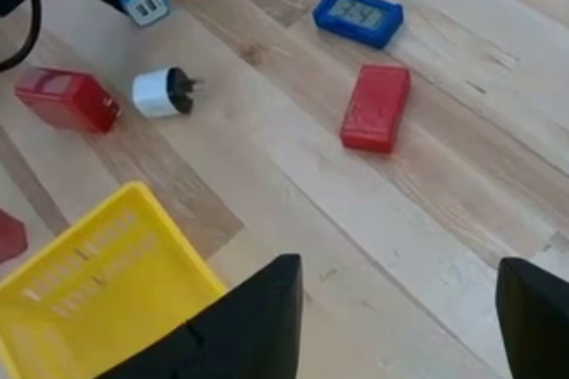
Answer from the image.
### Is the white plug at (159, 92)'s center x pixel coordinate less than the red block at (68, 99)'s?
no

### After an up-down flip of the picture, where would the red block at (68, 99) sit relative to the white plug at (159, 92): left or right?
left

